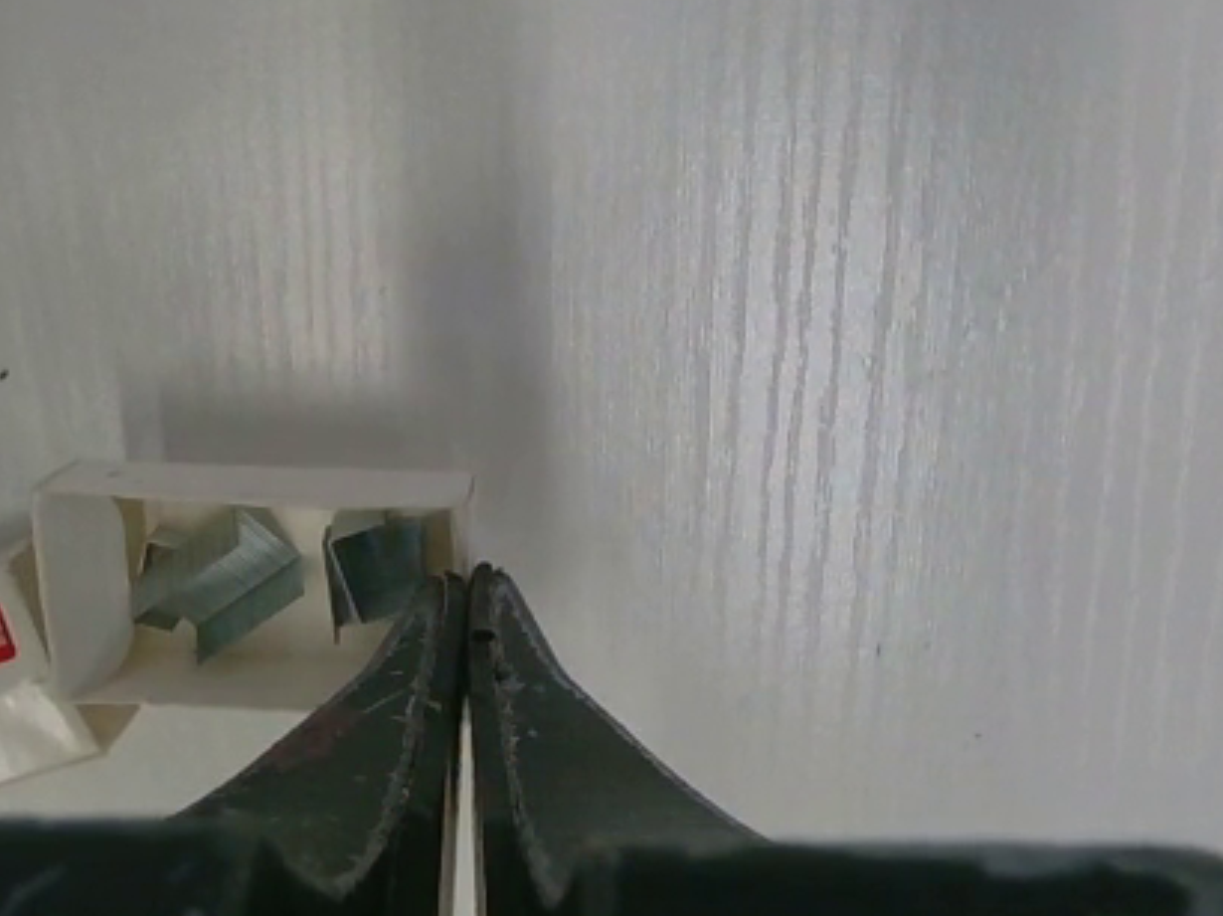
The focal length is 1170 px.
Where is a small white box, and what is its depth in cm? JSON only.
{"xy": [96, 511], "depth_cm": 14.8}
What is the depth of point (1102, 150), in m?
0.15
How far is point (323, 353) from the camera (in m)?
0.16
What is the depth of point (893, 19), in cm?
14.6
